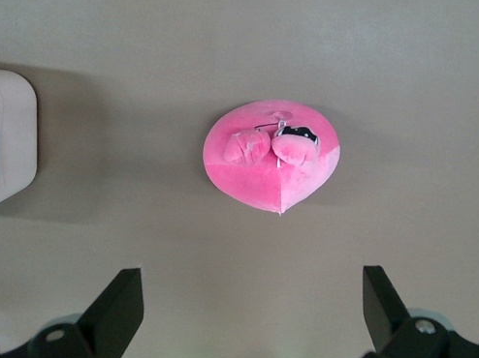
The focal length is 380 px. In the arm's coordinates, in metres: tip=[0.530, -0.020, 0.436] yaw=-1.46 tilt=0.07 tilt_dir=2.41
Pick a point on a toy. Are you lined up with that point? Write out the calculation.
Toy: at (272, 154)
Spot straight below the gripper: (278, 153)
Gap right in the image ≈ -0.008 m
Gap up in the image ≈ -0.006 m
Image right, in the arm's axes = (cos(yaw), sin(yaw)) = (cos(-1.46), sin(-1.46)) = (0.111, -0.994)
Image up, in the arm's axes = (-sin(yaw), cos(yaw)) = (0.994, 0.111)
Move = gap right × image right + gap up × image up = -0.008 × (0.111, -0.994) + (-0.006) × (0.994, 0.111) = (-0.007, 0.007) m
New position = tip + move = (0.530, -0.020) + (-0.007, 0.007) = (0.523, -0.013) m
Distance to move = √((-0.007)² + 0.007²) = 0.010 m
Lined up (within 0.02 m)? 0.010 < 0.02, so yes
